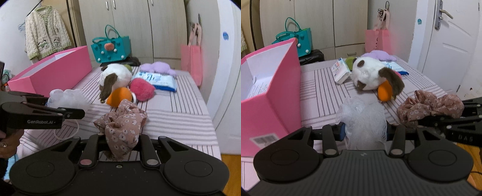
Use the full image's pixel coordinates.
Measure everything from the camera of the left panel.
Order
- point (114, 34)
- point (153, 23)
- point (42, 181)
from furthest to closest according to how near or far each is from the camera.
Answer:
point (114, 34) → point (153, 23) → point (42, 181)

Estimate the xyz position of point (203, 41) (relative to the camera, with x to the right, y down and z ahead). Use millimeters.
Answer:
(517, -384, 457)

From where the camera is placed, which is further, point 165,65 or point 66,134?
point 165,65

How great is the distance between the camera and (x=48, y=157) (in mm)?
53

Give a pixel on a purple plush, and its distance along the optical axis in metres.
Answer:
(156,67), 0.323 metres

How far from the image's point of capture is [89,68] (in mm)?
429

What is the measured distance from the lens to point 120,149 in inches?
3.45

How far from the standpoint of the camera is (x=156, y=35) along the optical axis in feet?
2.804

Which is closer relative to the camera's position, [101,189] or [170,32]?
[101,189]

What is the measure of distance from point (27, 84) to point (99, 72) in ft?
0.923

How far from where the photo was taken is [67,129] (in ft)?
0.660

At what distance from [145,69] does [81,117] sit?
9.77 inches

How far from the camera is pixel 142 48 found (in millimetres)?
971

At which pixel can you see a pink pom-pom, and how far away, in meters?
(142,90), 0.232 meters

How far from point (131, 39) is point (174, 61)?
1.558 feet

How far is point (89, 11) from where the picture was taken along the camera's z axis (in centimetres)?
82.6

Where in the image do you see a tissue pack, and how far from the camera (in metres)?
(159, 80), 0.280 metres

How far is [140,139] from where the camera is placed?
0.284ft

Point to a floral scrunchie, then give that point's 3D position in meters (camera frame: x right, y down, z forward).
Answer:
(122,125), at (0.003, 0.018, 0.096)

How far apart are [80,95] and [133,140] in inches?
5.86

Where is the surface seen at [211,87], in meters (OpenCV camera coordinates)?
(0.463, -0.084, 0.410)
